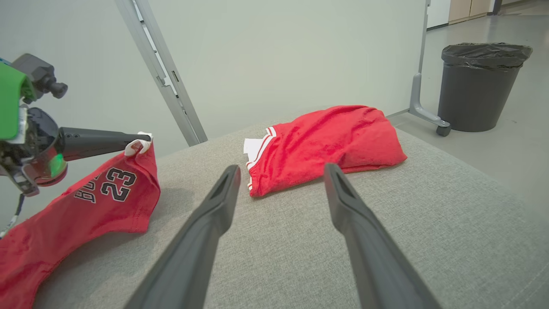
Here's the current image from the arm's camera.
- How far away from the viewer does pixel x=50, y=173 sit?
- ~206 mm
- How far away from the viewer does pixel x=241, y=16 sit?
- ~662 mm
- Which is closer to where the photo was taken from, pixel x=247, y=41 or pixel x=259, y=219?
- pixel x=259, y=219
- Estimate the distance between the camera and pixel x=93, y=140.
- ~235 mm
